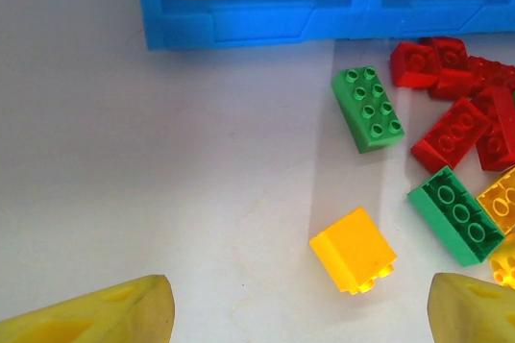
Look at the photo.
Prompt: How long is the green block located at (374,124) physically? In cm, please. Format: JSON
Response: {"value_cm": 6.5}

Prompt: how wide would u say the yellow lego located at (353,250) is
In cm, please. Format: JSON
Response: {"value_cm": 4.0}

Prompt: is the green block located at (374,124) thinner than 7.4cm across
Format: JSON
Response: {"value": true}

